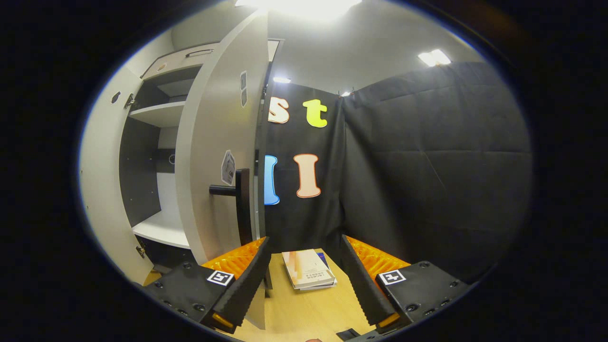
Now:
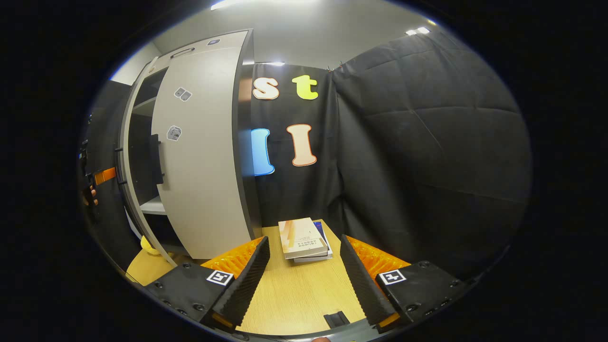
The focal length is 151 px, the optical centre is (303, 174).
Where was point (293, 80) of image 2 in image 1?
[304, 104]
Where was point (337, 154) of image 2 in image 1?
[340, 186]
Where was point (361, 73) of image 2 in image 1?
[374, 104]
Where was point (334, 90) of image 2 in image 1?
[342, 118]
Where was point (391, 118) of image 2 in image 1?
[399, 157]
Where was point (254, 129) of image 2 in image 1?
[265, 156]
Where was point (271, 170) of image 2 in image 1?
[277, 200]
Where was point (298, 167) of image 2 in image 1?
[302, 198]
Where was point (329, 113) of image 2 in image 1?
[336, 143]
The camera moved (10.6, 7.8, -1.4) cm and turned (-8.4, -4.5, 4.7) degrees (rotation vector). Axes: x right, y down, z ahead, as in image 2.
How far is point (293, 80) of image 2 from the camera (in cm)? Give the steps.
In image 1: (304, 104)
Lens distortion: too large to triangulate
Estimated depth: about 92.4 cm
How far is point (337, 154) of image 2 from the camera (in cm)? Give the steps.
In image 1: (340, 186)
Lens distortion: small
With the camera's turn undone = (340, 186) rotated by (8.4, 4.5, -4.7) degrees = (353, 160)
Shift in x = 353 - 337 = 16 px
Pixels from centre = 353 - 303 = 50 px
Depth = (focal length * move right - pixels from centre * move ahead) / shift = (151 * 10.6 - 50 * (-1.4)) / 16 = (1600.6 - (-70)) / 16 = 1670.6 / 16 = 104.4 cm
